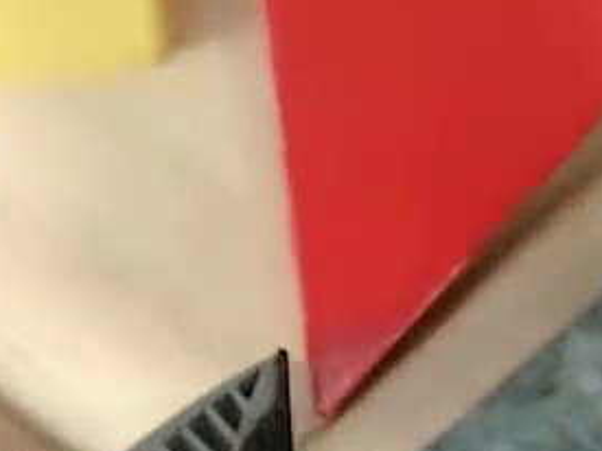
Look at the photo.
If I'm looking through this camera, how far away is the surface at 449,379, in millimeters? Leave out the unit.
117
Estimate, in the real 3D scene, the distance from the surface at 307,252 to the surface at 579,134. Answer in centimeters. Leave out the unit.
3.4
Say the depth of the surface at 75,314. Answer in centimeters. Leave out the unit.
12.6
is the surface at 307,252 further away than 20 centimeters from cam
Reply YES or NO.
NO.
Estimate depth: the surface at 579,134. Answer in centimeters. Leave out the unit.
10.9
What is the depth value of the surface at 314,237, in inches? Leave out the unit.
4.5
